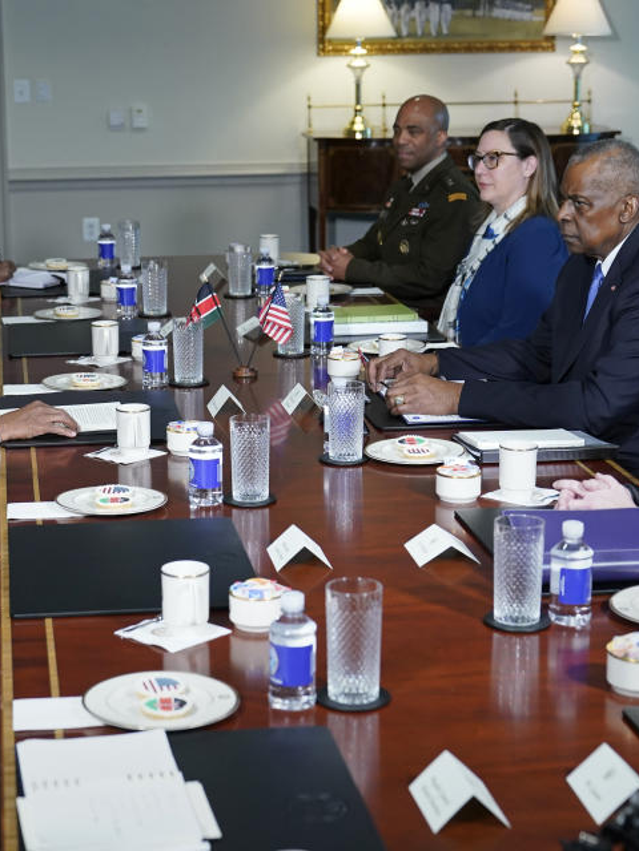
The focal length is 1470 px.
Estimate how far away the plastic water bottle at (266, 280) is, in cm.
525.0
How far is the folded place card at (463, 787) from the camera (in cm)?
155.7
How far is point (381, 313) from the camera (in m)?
4.543
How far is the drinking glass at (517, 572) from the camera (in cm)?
205.5
